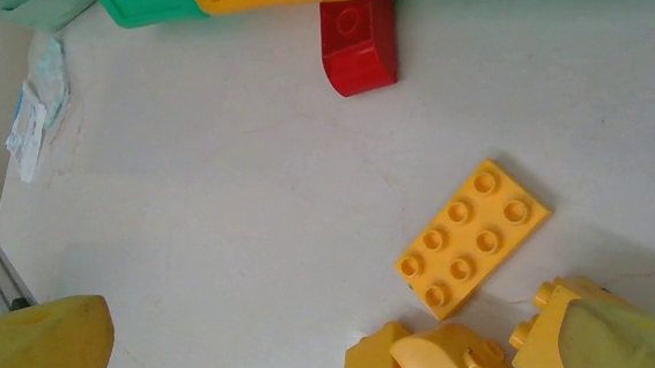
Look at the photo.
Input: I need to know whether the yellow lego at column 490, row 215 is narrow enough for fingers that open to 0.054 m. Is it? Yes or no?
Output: Yes.
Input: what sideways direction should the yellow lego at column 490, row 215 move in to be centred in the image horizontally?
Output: left
